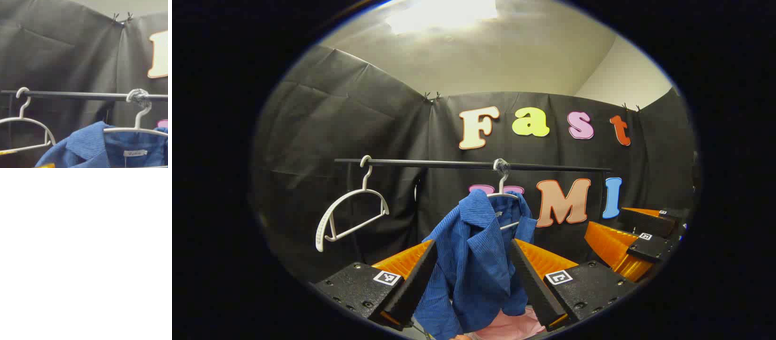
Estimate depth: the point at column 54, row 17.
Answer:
Somewhere near 1.158 m.
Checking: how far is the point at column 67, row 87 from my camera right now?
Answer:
1.036 m or so.
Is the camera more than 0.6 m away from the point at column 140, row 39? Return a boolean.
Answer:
True
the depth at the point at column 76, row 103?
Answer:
1.011 m from the camera.
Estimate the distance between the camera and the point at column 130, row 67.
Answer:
The point at column 130, row 67 sits about 1.085 m away.
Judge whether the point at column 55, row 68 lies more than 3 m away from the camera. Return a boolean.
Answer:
False
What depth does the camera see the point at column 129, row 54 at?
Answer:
About 1.132 m from the camera.
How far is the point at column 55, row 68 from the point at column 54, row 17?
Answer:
About 0.411 m apart.
